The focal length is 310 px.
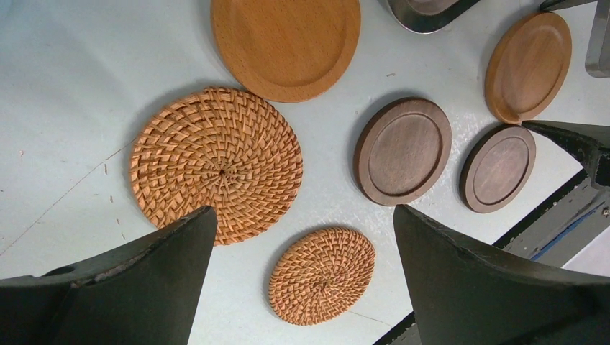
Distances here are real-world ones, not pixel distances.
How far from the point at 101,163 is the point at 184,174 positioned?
45 mm

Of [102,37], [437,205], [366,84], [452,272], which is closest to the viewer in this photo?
[452,272]

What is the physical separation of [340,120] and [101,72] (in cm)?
14.5

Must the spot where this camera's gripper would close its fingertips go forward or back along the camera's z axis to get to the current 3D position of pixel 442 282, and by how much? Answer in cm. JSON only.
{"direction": "back", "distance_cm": 5.3}

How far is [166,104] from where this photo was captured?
176 mm

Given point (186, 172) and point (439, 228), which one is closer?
point (439, 228)

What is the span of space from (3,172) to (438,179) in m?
0.300

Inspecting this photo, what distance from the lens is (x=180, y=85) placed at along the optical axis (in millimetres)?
175

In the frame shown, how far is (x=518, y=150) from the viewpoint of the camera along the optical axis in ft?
0.958

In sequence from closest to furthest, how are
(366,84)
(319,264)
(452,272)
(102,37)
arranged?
(452,272)
(102,37)
(366,84)
(319,264)

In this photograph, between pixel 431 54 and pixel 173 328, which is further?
pixel 431 54

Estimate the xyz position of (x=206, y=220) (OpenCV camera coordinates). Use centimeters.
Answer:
(-4.4, 2.1, 13.4)

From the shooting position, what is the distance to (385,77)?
0.220m

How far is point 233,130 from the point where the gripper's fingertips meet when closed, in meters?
0.076

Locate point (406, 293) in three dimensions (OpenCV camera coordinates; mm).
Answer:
(103, 126, 321)

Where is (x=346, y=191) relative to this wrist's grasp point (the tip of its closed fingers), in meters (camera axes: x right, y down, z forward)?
(0.032, -0.004, 0.095)

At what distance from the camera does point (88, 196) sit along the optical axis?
17.9 cm

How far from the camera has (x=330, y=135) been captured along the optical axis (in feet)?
0.725

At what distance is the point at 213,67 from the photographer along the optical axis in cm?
17.8

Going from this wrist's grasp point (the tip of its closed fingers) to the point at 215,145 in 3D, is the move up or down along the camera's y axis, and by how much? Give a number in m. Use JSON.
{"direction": "up", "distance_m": 0.036}

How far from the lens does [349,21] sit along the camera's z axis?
0.191m

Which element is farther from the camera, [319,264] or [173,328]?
[319,264]

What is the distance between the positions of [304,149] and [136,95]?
4.23 inches

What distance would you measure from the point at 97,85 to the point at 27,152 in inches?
2.00

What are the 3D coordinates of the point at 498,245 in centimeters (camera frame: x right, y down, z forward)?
(21.8, 8.3, 35.0)

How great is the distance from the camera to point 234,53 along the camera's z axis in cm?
17.4

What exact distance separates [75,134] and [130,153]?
28mm
